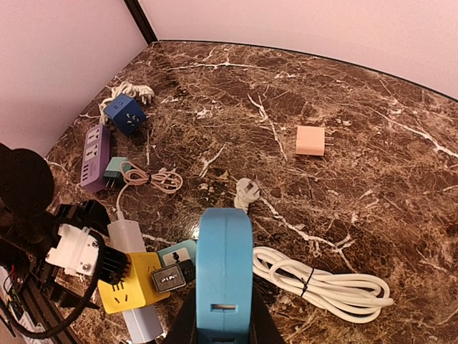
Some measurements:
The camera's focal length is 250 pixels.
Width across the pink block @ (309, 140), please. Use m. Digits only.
0.043

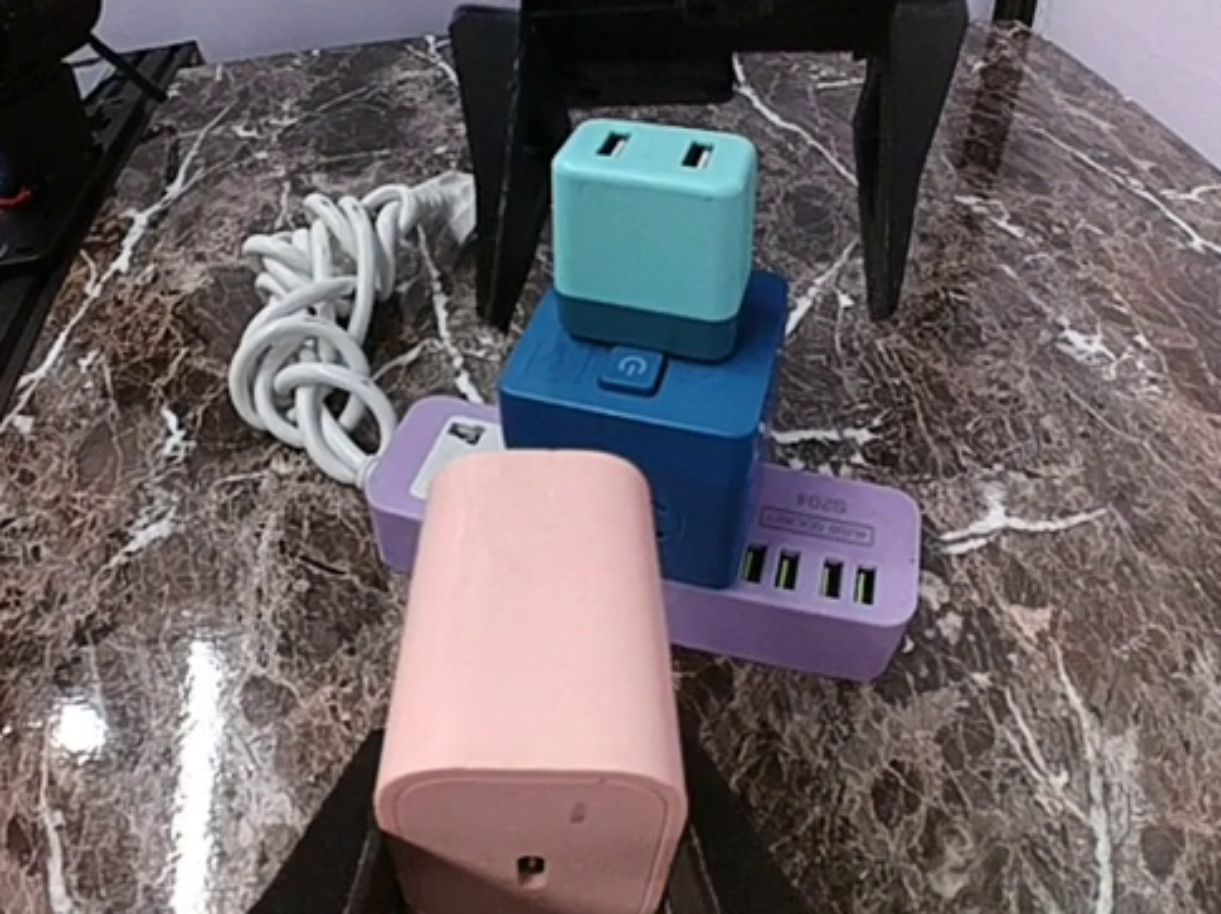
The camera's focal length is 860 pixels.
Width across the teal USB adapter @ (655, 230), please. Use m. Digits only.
0.040

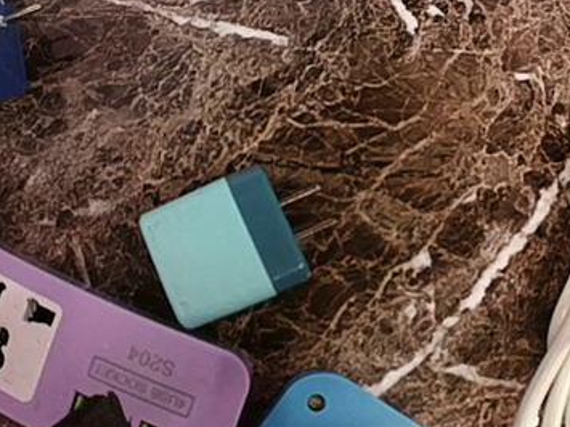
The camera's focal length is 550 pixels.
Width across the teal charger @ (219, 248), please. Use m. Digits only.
0.045

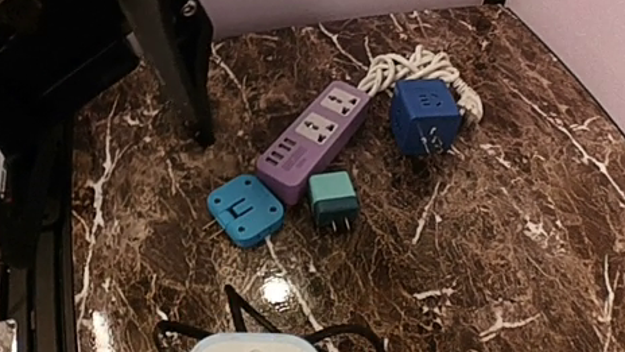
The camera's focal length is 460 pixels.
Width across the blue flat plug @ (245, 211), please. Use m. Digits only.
0.057

